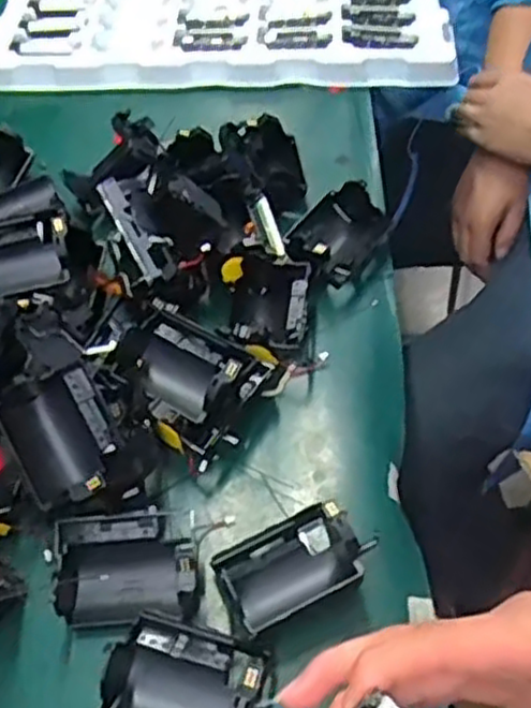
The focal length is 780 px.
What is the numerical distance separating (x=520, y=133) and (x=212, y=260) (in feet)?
1.25

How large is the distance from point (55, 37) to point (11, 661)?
1.856 feet

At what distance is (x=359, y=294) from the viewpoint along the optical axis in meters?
0.54

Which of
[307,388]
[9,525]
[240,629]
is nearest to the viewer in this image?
[240,629]

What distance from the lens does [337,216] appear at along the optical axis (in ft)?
1.91

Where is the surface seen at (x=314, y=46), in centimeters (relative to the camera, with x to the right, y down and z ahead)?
(4.5, -27.9, 70.4)

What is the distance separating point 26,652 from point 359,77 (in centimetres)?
52.4

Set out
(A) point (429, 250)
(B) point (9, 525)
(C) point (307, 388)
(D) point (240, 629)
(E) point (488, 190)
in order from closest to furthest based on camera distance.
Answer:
1. (D) point (240, 629)
2. (B) point (9, 525)
3. (C) point (307, 388)
4. (E) point (488, 190)
5. (A) point (429, 250)

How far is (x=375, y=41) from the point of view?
715 millimetres

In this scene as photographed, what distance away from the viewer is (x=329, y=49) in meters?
0.69

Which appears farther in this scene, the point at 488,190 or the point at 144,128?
the point at 488,190

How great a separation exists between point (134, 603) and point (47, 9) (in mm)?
611

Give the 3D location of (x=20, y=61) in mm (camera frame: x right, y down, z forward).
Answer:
(-219, -262, 693)

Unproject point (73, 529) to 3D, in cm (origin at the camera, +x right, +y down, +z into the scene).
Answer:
(-10.0, 9.1, 40.8)

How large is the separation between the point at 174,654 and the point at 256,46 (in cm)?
52.9

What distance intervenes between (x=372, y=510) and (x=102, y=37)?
526 millimetres

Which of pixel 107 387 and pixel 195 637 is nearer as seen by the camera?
pixel 195 637

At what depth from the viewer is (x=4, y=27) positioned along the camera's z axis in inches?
28.85

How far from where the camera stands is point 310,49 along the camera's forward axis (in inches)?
27.42

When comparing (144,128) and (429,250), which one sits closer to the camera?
(144,128)

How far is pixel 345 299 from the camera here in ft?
1.78

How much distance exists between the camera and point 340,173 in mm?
634

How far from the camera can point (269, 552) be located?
421mm
